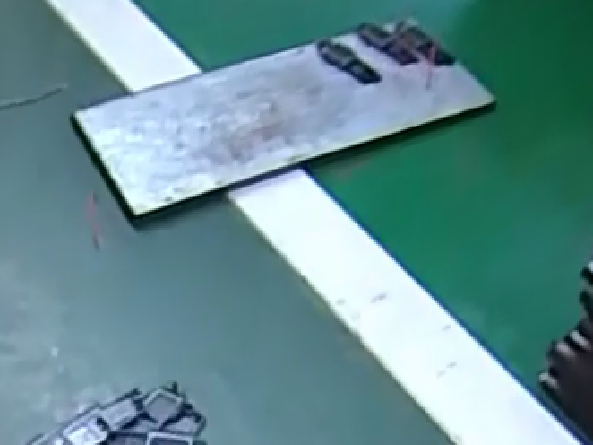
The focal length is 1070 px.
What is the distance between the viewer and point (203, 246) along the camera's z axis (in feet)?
1.553

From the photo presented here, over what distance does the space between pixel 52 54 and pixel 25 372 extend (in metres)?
0.197

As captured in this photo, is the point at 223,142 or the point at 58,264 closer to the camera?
the point at 58,264

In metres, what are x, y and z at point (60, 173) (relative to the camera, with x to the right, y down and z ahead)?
(-0.107, -0.022, 0.481)

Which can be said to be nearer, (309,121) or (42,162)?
(42,162)

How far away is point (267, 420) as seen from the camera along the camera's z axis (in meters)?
0.410

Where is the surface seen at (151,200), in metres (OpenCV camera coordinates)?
(-0.066, -0.010, 0.484)

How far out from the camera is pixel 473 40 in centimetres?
65.8

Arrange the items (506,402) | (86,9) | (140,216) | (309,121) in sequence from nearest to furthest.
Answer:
(506,402) → (140,216) → (309,121) → (86,9)

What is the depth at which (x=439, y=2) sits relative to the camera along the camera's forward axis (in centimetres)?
79.0

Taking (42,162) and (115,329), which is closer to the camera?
(115,329)

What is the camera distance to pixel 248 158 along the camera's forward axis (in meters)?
0.507

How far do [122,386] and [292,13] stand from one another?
0.437 metres

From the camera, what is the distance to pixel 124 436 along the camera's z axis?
0.400m

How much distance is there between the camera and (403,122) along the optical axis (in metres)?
0.535

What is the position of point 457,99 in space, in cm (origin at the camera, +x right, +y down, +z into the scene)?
(8.1, -6.1, 54.7)

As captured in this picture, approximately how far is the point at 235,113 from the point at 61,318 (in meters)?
0.147

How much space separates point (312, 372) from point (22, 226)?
149mm

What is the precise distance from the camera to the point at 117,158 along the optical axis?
495mm

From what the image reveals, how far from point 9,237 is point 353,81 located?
0.193m

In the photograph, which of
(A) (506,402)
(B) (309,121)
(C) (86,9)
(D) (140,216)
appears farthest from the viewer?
(C) (86,9)

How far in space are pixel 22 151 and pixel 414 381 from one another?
0.214 m

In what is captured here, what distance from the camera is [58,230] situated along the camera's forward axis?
463 mm
